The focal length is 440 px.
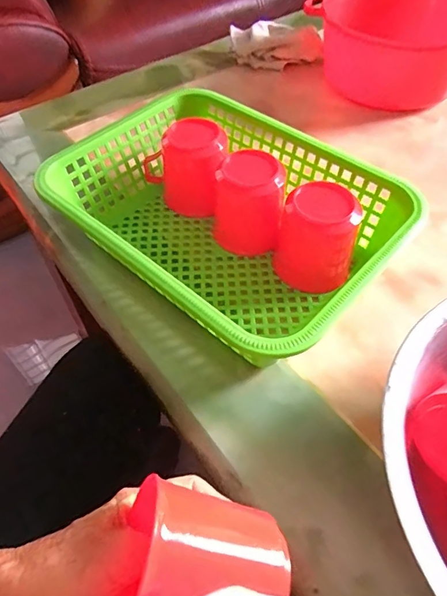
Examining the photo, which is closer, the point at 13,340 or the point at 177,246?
the point at 177,246

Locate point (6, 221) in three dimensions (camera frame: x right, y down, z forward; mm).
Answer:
(-545, -192, 1117)

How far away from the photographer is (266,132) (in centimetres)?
44.8

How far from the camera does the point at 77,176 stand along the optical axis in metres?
0.44

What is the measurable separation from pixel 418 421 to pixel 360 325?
0.12 meters

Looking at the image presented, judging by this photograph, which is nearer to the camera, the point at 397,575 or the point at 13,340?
the point at 397,575

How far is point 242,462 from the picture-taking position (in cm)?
32.7

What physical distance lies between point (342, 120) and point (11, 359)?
1071 mm

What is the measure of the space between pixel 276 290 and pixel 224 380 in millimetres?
100

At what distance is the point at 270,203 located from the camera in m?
0.40

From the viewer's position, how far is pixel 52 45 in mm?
934

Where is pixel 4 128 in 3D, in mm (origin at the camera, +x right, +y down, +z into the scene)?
(-293, -227, 596)

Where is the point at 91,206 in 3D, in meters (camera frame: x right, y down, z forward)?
(-0.136, -0.095, 0.459)

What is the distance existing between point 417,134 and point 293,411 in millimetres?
417

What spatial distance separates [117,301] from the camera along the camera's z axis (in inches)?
16.43

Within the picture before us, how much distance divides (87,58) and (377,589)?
41.86 inches

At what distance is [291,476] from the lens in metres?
0.32

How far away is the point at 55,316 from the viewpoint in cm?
124.4

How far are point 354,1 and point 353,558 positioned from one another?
665 millimetres

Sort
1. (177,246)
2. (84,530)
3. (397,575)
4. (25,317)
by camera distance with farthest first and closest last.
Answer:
(25,317) → (177,246) → (397,575) → (84,530)

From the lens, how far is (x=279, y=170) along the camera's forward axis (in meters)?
0.40

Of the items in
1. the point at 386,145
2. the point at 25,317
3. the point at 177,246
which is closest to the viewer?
the point at 177,246
